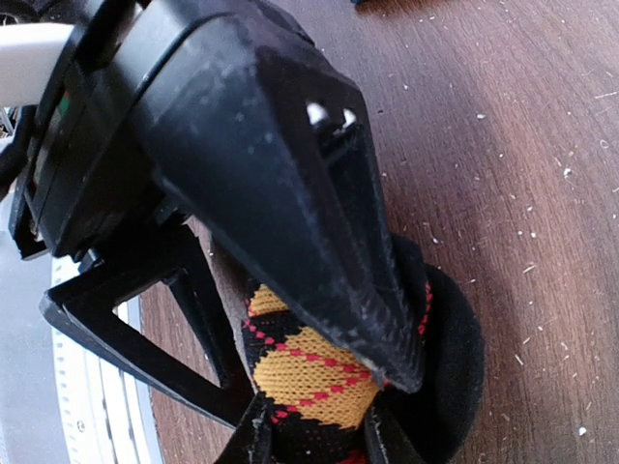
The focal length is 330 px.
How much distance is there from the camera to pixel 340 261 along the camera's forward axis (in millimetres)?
48

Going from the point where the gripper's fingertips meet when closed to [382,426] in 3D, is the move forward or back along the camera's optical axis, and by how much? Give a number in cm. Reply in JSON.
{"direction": "back", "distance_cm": 2.4}

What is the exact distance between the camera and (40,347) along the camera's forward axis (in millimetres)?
222

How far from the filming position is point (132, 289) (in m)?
0.095

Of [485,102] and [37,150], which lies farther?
[485,102]

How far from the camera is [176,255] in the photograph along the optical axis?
4.56 inches

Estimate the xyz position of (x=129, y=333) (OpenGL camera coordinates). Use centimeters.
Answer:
(-5.6, -3.2, -8.6)

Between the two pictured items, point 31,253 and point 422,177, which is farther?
point 422,177

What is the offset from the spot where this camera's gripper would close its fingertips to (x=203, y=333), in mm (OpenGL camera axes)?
(-42, 17, -20)

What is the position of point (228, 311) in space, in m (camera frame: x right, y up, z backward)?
(-0.038, -0.037, -0.140)

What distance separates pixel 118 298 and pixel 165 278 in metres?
0.026

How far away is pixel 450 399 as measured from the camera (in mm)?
79

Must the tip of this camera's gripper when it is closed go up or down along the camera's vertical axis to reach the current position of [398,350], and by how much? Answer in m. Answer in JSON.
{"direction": "up", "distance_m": 0.030}

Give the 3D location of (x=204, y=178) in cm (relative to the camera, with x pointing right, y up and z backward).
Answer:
(-1.4, 0.7, -4.2)

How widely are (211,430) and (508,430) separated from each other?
0.419ft

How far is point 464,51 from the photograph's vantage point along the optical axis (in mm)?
117

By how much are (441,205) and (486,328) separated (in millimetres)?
46

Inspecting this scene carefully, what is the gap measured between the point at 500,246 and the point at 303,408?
0.266ft

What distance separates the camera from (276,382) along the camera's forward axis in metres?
0.074

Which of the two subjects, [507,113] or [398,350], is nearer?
[398,350]

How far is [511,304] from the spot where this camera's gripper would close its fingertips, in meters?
0.070

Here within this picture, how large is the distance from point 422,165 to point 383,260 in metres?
0.055

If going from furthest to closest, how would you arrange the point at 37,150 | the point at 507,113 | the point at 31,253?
the point at 507,113, the point at 31,253, the point at 37,150

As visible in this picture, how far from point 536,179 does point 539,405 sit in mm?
79

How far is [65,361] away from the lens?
0.646ft

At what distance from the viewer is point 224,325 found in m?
0.117

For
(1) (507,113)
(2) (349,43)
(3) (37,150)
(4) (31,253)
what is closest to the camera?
(3) (37,150)
